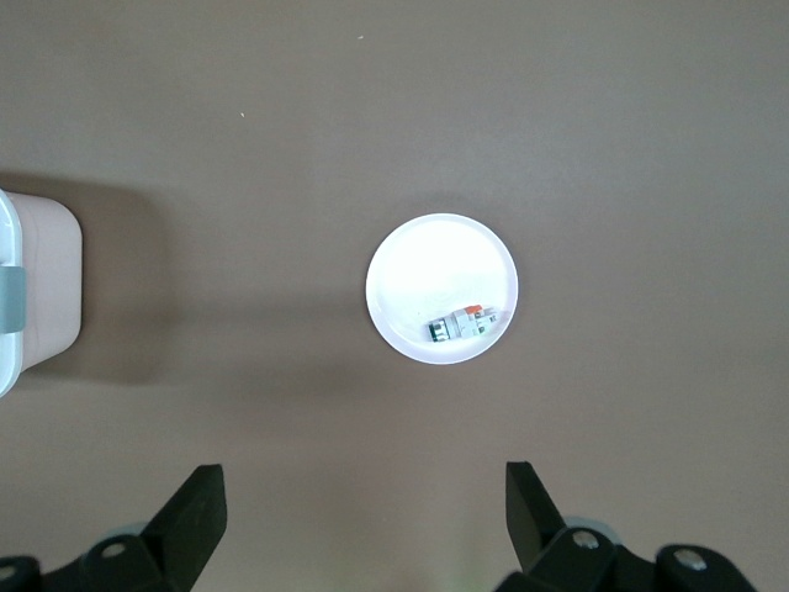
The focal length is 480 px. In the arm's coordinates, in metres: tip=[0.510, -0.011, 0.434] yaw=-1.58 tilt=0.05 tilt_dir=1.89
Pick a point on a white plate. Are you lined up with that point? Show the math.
White plate: at (441, 264)
Spot straight below the gripper: (401, 300)
Offset right in the image ≈ 0.050 m
Offset up in the image ≈ 0.043 m
Image right, in the arm's axes = (cos(yaw), sin(yaw)) = (cos(-1.58), sin(-1.58)) = (-0.009, -1.000)
Image up, in the arm's axes = (-sin(yaw), cos(yaw)) = (1.000, -0.009)
Move = offset right × image right + offset up × image up = 0.050 × (-0.009, -1.000) + 0.043 × (1.000, -0.009) = (0.043, -0.050) m
Goal = tip + move = (0.510, -0.011) + (0.043, -0.050) = (0.553, -0.061) m
Distance to move = √(0.043² + (-0.050)²) = 0.066 m
Lined up (within 0.02 m)? 0.066 ≥ 0.02, so no
